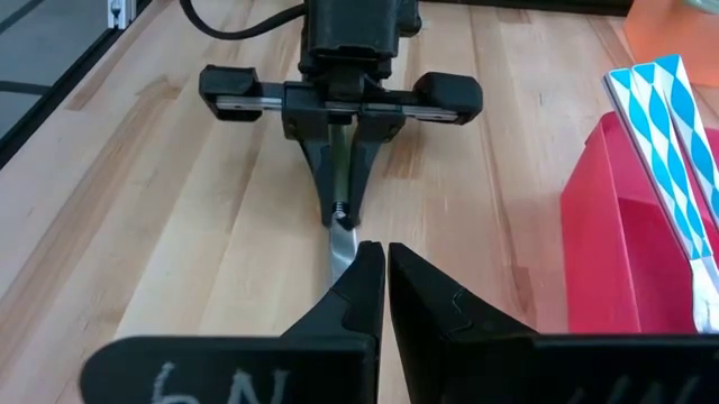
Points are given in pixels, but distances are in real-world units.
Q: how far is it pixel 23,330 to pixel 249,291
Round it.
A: 13 centimeters.
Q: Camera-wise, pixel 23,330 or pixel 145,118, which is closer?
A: Pixel 23,330.
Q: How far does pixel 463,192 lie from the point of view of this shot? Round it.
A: 27 centimeters.
